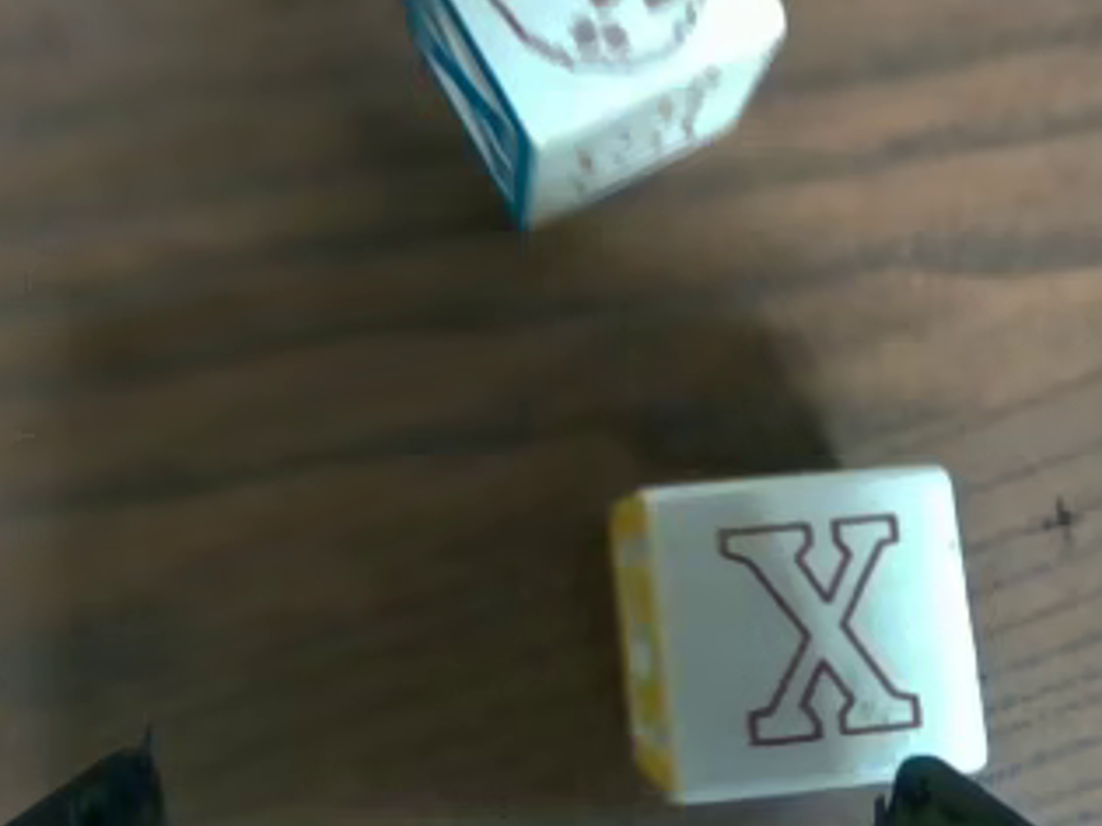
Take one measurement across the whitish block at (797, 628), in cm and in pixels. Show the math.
Real size ~ 2.9 cm
Opposite edges: (782, 478), (814, 788)
Apparent size = sqrt((814 - 782)**2 + (788 - 478)**2) = 312 px
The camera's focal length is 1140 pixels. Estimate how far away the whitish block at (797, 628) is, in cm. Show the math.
Depth = focal length * real size / apparent size = 1140 * 2.9 / 312 = 10.6 cm
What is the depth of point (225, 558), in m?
0.14
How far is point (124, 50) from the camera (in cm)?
14.5
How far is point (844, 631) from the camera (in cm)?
10.7
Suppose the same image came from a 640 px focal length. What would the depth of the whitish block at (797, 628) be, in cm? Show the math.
Depth = focal length * real size / apparent size = 640 * 2.9 / 312 = 5.9 cm
